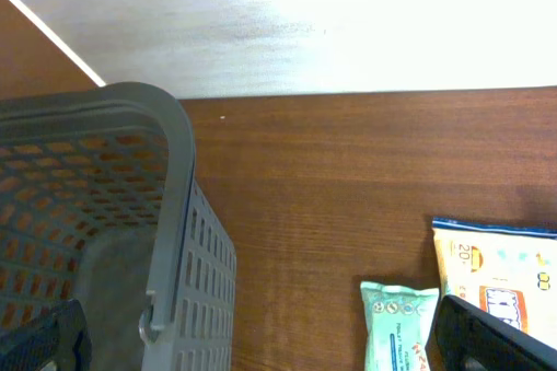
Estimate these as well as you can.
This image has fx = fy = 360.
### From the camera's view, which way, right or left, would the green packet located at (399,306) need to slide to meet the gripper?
Left.

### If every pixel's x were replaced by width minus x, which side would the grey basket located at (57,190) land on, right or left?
Right.

